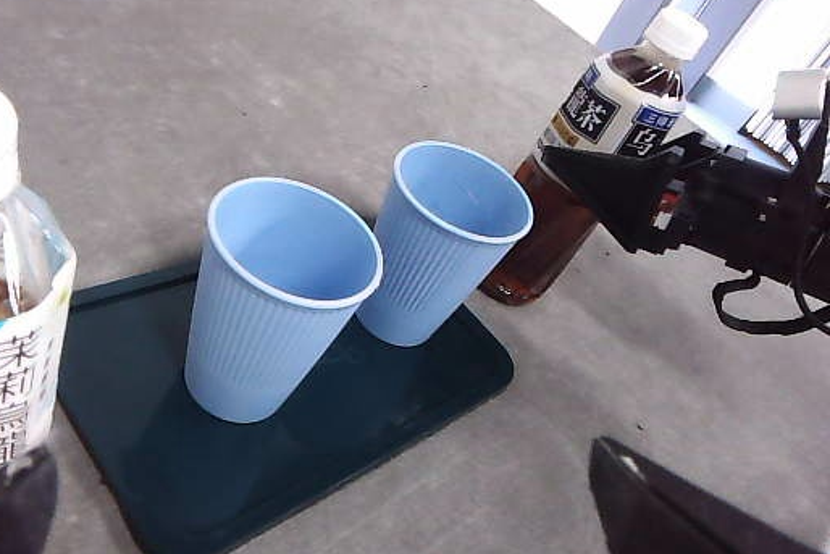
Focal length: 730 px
The distance from the gripper fingertips to the cup at pixel (427, 244) is what?
about 28.3 centimetres
Would a 12 centimetres advance of the TCP along its approach vector fall short of the tray at pixel (201, 483)? (Y/N)
Y
From the wrist cam's point of view, where is the tray at pixel (201, 483) relative to the gripper's aim, horizontally and vertically?
left by 6.1 centimetres / down by 14.1 centimetres
how far in front of the tool tip is the dark bottle at pixel (624, 107), along the approach
about 31.5 centimetres
